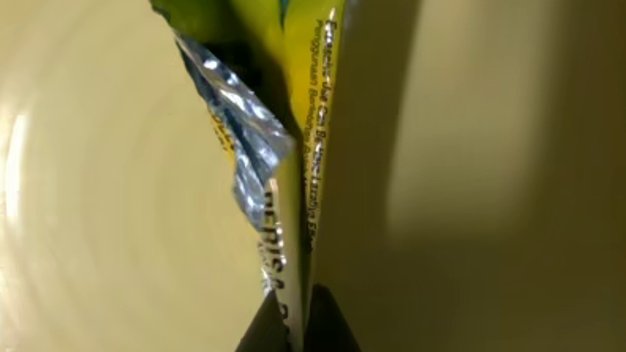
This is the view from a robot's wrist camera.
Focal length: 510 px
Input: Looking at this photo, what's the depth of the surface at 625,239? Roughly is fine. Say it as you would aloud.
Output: ten centimetres
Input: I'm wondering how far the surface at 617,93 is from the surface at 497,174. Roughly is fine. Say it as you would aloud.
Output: three centimetres
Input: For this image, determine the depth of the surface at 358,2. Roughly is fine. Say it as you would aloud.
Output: nine centimetres
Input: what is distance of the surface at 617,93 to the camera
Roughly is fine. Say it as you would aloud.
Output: ten centimetres
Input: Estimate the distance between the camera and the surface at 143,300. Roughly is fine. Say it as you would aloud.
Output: ten centimetres
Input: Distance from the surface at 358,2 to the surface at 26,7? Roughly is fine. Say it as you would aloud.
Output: six centimetres
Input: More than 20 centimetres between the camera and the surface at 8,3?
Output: no
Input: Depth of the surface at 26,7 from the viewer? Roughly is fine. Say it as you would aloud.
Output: nine centimetres
